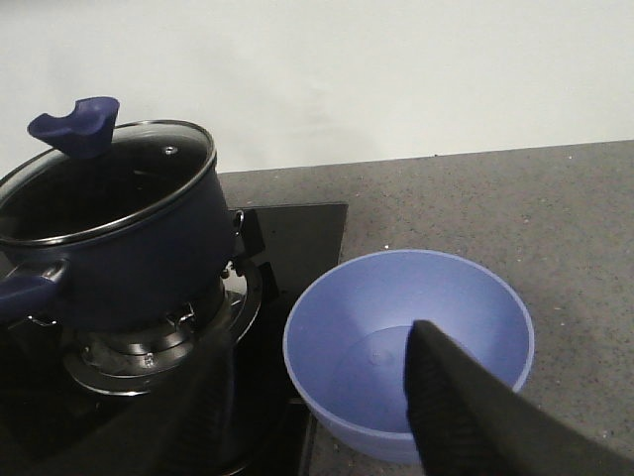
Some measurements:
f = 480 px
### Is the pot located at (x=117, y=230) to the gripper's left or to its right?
Left.

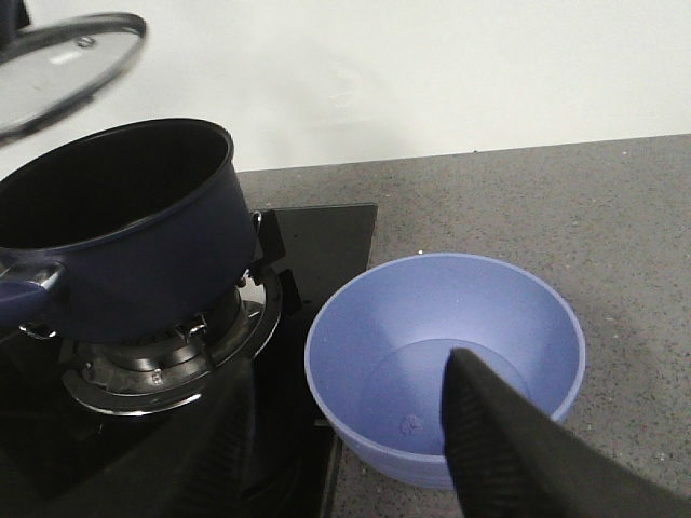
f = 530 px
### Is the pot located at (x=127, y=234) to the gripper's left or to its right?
Left.

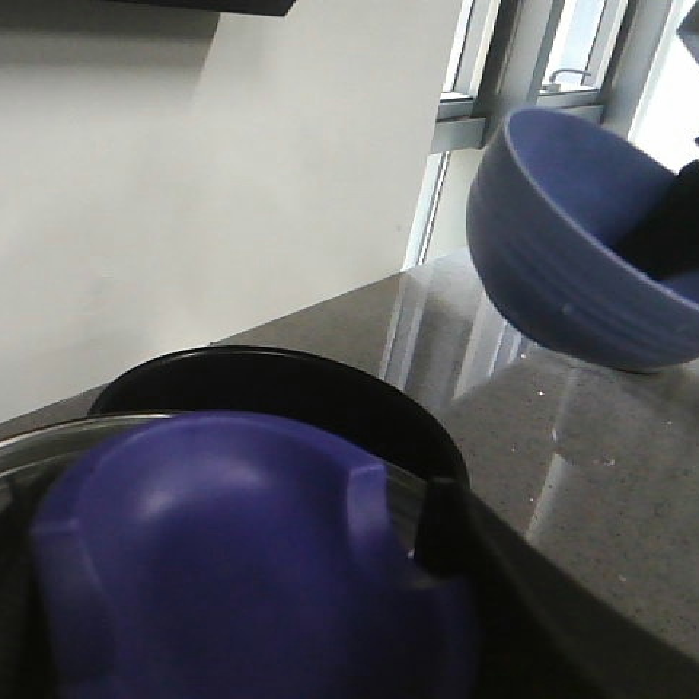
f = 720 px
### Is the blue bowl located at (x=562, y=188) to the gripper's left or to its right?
Right.

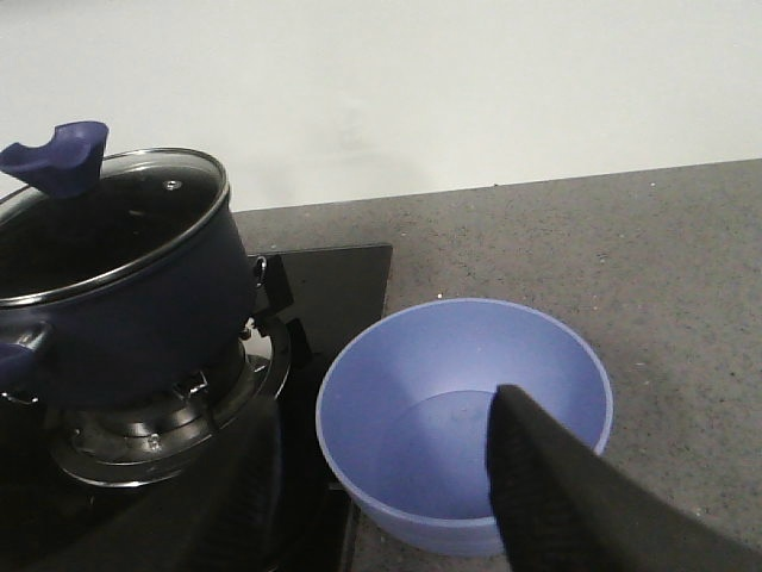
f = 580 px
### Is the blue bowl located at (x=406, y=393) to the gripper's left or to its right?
Right.

